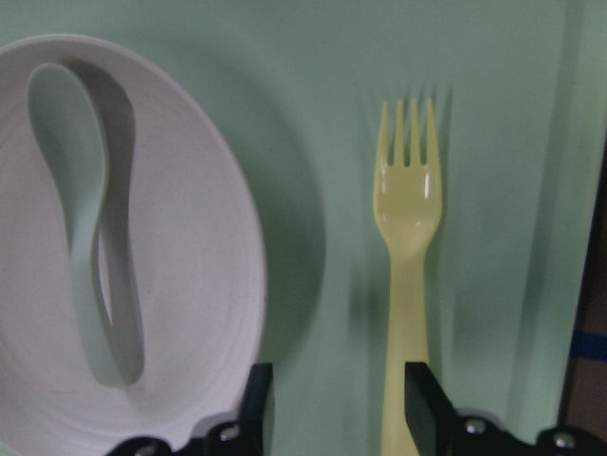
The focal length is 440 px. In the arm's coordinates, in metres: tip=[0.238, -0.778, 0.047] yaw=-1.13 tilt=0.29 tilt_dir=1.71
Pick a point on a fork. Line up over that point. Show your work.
Fork: pixel (408, 199)
Where the gripper would land: (351, 364)
Error right in the image ≈ 0.026 m
Error up in the image ≈ 0.069 m
Image right, in the arm's axes = (cos(yaw), sin(yaw)) = (cos(-1.13), sin(-1.13)) = (0.427, -0.904)
Image up, in the arm's axes = (-sin(yaw), cos(yaw)) = (0.904, 0.427)
Move = error right × image right + error up × image up = 0.026 × (0.427, -0.904) + 0.069 × (0.904, 0.427) = (0.073, 0.006) m
Goal = tip + move = (0.238, -0.778) + (0.073, 0.006) = (0.311, -0.772) m
Length of the move = √(0.073² + 0.006²) = 0.073 m
Lined up to begin with (within 0.02 m)? 0.073 ≥ 0.02, so no
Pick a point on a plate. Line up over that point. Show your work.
Plate: pixel (194, 233)
Where the gripper would land: (351, 364)
Error right in the image ≈ -0.068 m
Error up in the image ≈ 0.057 m
Image right, in the arm's axes = (cos(yaw), sin(yaw)) = (cos(-1.13), sin(-1.13)) = (0.427, -0.904)
Image up, in the arm's axes = (-sin(yaw), cos(yaw)) = (0.904, 0.427)
Move = error right × image right + error up × image up = -0.068 × (0.427, -0.904) + 0.057 × (0.904, 0.427) = (0.022, 0.086) m
Goal = tip + move = (0.238, -0.778) + (0.022, 0.086) = (0.260, -0.692) m
Length of the move = √(0.022² + 0.086²) = 0.089 m
Lined up to begin with (within 0.02 m)? 0.089 ≥ 0.02, so no
